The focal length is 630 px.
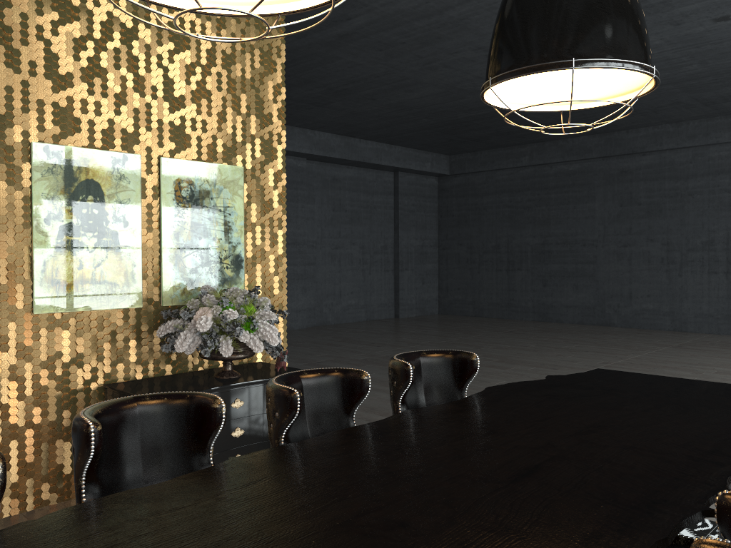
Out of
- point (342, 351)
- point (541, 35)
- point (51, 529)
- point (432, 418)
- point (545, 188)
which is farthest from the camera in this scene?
point (545, 188)

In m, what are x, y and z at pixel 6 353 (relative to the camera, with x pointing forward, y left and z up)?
(3.86, 2.19, -0.52)

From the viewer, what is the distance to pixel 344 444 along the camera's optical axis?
221 centimetres

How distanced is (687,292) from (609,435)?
12.3 m

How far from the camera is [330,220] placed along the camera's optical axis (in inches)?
588

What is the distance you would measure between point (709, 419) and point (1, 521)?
3883 millimetres

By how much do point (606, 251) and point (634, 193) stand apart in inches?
56.0

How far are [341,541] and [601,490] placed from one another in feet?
2.54

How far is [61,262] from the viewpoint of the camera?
13.3 ft

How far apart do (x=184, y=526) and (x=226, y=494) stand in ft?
0.71

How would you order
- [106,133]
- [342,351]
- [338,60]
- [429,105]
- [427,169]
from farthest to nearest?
[427,169] → [429,105] → [342,351] → [338,60] → [106,133]

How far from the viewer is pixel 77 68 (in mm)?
4152

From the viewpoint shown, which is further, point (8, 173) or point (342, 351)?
point (342, 351)

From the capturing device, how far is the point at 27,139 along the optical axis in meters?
3.94

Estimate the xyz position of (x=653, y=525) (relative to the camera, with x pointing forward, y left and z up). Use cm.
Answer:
(153, -69, -62)

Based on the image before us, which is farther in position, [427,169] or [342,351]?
[427,169]

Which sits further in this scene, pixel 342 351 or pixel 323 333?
pixel 323 333

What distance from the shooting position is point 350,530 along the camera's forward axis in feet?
4.94

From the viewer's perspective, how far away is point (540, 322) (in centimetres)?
1533

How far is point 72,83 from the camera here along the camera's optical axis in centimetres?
413

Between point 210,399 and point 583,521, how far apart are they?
49.3 inches

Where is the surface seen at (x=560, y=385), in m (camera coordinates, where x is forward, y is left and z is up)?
(3.19, -0.99, -0.60)

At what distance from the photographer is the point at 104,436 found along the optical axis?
202 cm
